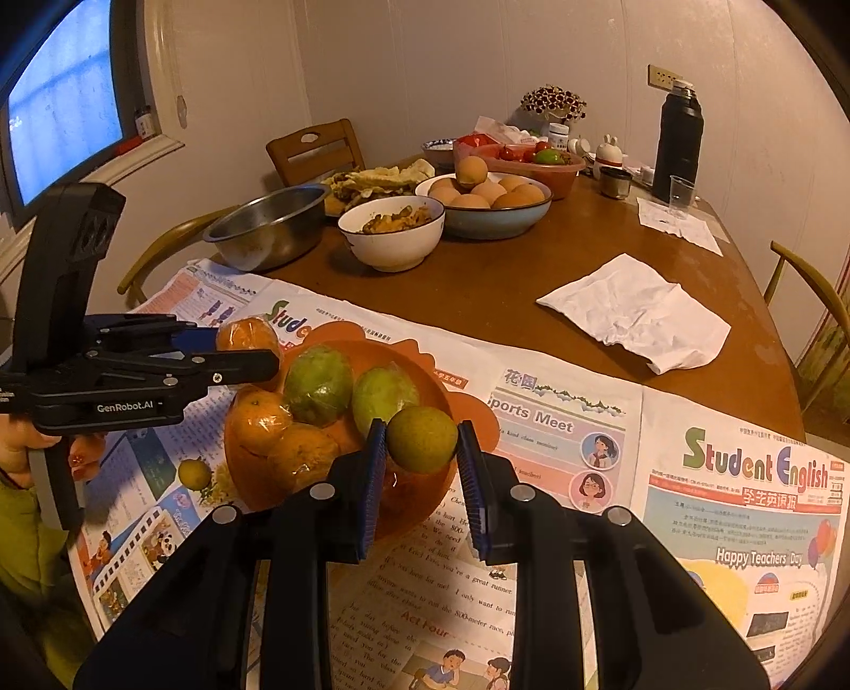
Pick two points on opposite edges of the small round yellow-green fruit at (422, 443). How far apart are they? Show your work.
Actual size ≈ 2.5 cm
Edge pixels: (422, 405), (422, 474)
Size in pixels = 474 - 405 = 69 px
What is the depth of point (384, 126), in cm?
103.5
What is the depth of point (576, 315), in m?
0.26
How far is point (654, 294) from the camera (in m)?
0.27
